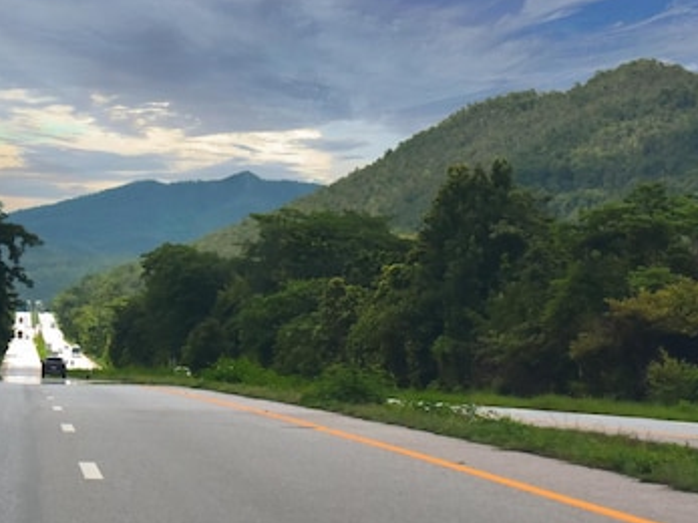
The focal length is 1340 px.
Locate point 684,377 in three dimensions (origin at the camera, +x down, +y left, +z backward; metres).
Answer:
(4.12, -11.97, -47.63)

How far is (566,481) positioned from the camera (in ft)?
47.5

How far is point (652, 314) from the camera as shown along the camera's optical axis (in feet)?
183

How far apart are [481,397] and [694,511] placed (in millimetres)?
36951

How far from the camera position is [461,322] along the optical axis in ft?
248

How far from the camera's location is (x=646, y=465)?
1557cm

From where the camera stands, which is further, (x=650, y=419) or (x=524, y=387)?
(x=524, y=387)

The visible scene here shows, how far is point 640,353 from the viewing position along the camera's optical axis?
2256 inches

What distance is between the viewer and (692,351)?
187 feet

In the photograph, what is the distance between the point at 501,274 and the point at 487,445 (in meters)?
56.9

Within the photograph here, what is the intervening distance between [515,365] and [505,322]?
4.37m

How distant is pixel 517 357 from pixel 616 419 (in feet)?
99.1

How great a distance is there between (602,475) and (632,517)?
3.91m

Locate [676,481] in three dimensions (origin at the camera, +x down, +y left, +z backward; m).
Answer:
(2.35, -3.50, -14.28)

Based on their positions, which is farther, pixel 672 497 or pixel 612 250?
pixel 612 250

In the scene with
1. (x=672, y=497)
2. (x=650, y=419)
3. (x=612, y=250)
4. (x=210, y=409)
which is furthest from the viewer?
(x=612, y=250)

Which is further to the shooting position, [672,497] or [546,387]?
[546,387]

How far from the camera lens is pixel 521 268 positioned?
75.0 m

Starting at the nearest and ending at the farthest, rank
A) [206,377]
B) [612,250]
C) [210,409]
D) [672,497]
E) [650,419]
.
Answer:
[672,497], [210,409], [650,419], [206,377], [612,250]

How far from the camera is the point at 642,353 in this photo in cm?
5725

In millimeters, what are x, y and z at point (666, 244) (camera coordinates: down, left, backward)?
(-868, -16160, -68014)

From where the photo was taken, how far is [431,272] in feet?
260

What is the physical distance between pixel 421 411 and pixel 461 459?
33.5 ft
